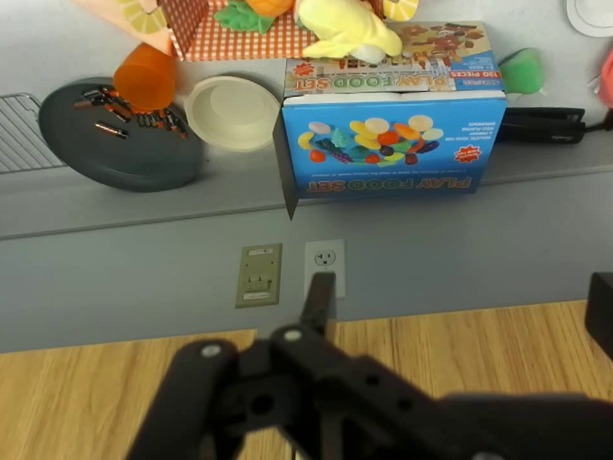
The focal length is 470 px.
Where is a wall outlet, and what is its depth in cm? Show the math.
Location: (324, 251)
Edge pixels: (304, 268), (344, 268)
Size in the image = 344 − 304 = 40 px
Real size ≈ 6.5 cm
Distance = focal length × real size / size in the image = 470 × 6.5 / 40 = 76.4 cm
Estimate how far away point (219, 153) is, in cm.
85.6
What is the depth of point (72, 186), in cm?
90.0
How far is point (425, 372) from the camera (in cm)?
29.2
